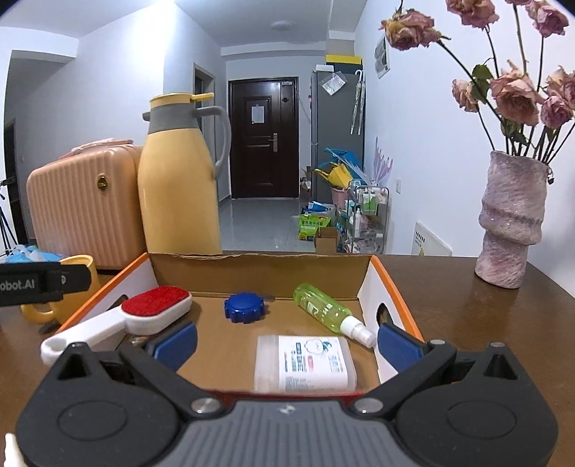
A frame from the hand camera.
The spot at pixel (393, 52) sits 1.54 m from the camera.
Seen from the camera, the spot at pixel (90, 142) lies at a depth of 2.43 m.
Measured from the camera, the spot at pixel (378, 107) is 2.14 m away.
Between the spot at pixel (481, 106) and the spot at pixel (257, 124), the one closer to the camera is the spot at pixel (481, 106).
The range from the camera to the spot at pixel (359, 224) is 1.99 m.
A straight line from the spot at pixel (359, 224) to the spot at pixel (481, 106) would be 1.34 m long.
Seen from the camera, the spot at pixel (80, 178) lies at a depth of 0.40 m.
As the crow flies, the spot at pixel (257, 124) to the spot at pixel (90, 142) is 2.76 m.
